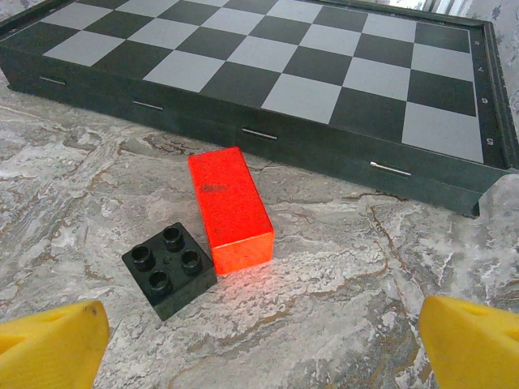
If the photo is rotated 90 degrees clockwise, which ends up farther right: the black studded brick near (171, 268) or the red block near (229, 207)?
The red block.
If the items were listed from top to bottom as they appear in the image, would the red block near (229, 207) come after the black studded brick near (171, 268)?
No.
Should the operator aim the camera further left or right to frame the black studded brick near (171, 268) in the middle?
Left.
